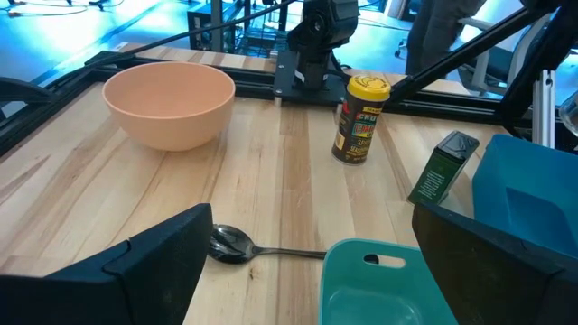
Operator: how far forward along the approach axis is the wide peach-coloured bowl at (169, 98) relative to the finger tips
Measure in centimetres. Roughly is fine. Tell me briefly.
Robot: Approximately 32 centimeters.
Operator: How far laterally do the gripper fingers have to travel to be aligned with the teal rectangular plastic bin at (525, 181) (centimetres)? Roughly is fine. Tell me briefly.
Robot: About 29 centimeters to the right, I think.
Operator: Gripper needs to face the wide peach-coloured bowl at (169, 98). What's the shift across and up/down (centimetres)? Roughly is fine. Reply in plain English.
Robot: 18 centimeters to the left and 0 centimeters up, then it's aligned.
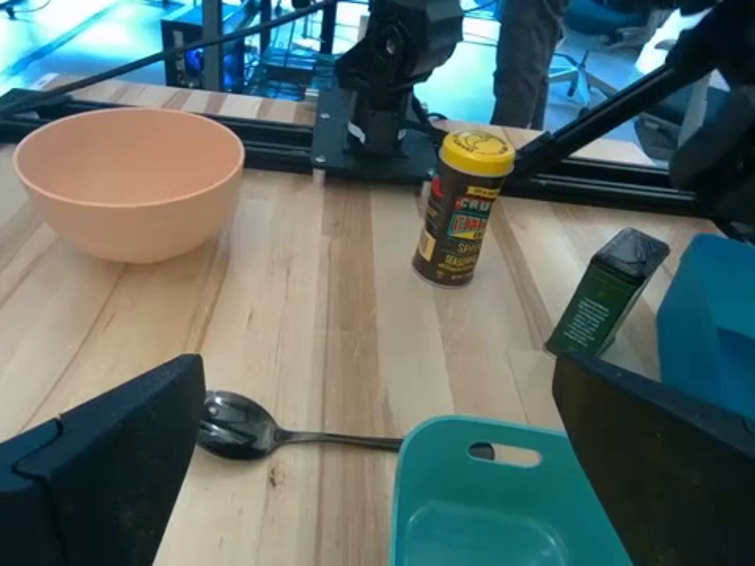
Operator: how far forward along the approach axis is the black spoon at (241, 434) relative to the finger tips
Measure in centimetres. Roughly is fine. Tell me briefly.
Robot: Approximately 12 centimeters.
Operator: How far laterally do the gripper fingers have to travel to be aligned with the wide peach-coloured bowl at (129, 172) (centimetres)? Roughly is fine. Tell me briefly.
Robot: About 18 centimeters to the left, I think.
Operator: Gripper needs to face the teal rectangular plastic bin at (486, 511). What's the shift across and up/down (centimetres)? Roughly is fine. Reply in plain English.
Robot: 6 centimeters to the right and 13 centimeters down, then it's aligned.
